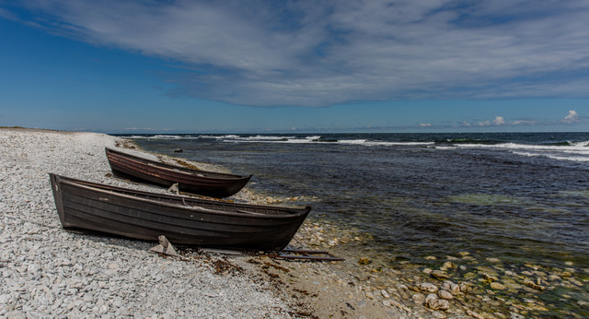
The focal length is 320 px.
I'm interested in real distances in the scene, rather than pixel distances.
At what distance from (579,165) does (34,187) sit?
42.7 metres

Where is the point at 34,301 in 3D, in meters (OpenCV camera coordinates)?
(-4.31, 2.36, 5.24)

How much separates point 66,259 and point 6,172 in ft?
28.2

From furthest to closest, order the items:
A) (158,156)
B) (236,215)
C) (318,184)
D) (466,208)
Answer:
(158,156)
(318,184)
(466,208)
(236,215)

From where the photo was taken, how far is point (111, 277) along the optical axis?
21.1 ft

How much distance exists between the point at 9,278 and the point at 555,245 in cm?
1444

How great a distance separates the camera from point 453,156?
4391cm

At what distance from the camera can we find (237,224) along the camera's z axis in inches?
335

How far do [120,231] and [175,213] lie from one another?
1532 millimetres

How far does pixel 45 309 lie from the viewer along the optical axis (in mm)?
5129

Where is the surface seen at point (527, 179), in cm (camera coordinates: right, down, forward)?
(1759, 149, 2383)

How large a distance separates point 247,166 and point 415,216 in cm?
2070

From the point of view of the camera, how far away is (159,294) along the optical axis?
244 inches

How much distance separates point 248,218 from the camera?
335 inches

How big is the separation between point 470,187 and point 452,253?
13.1 meters

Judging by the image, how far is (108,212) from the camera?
8.14m

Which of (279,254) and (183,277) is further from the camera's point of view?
(279,254)

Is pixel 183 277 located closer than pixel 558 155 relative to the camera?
Yes

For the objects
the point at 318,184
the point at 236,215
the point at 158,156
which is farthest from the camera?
the point at 158,156

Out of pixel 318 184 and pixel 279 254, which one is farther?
pixel 318 184

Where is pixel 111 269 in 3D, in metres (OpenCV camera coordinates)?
(-3.87, 2.33, 6.70)

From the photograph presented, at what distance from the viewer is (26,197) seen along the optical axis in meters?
9.80

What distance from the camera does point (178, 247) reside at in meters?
8.55
